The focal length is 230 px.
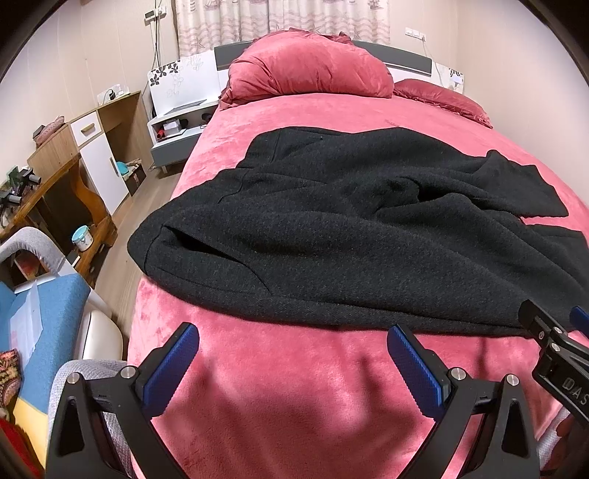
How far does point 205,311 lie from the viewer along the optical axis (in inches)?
7.18

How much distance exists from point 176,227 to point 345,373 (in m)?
0.18

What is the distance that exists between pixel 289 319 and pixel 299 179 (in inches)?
6.13

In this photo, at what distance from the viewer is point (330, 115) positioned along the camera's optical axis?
0.54m

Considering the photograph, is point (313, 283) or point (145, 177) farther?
point (145, 177)

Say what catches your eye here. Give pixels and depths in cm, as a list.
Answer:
- bed (295, 387): 13.7 cm
- pants (368, 228): 16.3 cm

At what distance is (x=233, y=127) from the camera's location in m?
0.53

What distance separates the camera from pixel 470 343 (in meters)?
0.14

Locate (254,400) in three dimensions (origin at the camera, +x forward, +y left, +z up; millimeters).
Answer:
(131, 26, -99)

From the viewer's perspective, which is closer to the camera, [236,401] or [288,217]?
[236,401]

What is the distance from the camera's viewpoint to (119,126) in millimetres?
1227

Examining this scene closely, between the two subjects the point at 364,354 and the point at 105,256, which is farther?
the point at 105,256

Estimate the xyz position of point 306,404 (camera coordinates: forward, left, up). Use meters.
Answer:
(0.128, -0.009, -0.099)

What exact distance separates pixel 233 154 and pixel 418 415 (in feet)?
1.50

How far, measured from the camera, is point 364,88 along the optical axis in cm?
81.1

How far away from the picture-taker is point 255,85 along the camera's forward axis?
0.75m

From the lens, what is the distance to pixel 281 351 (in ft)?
0.51

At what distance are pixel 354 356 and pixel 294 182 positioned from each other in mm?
186
